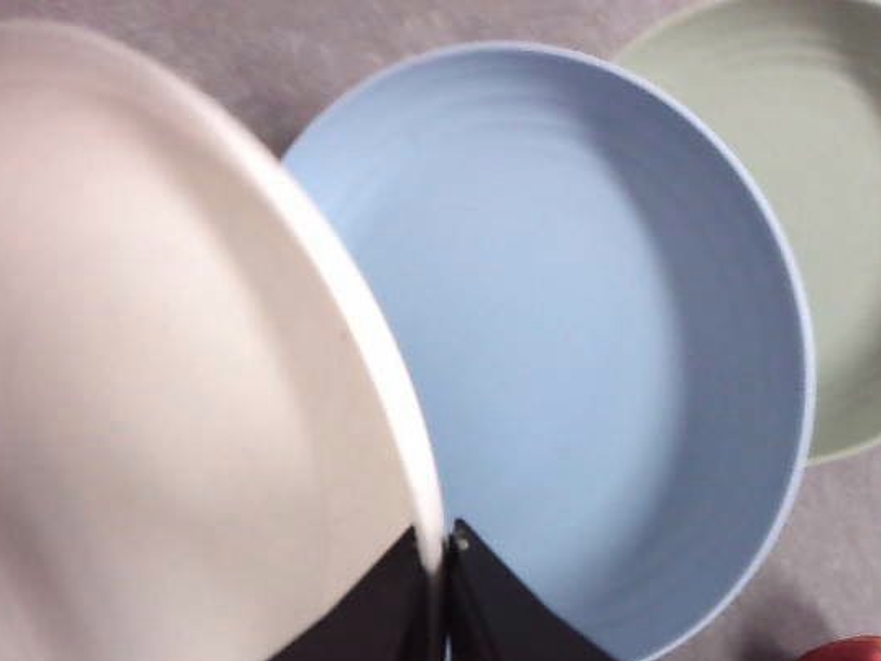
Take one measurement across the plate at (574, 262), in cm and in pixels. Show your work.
Real span ≈ 17.8 cm
Edge pixels: (462, 48), (721, 605)
Span in pixels = sqrt((721 - 462)^2 + (605 - 48)^2) = 614 px
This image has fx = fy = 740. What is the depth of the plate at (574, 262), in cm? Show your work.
Depth = focal length * real span / span in pixels = 740 * 17.8 / 614 = 21.5 cm
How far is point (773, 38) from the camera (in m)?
0.307
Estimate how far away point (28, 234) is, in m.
0.162
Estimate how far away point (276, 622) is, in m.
0.157
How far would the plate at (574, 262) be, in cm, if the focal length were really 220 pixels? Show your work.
Depth = focal length * real span / span in pixels = 220 * 17.8 / 614 = 6.4 cm
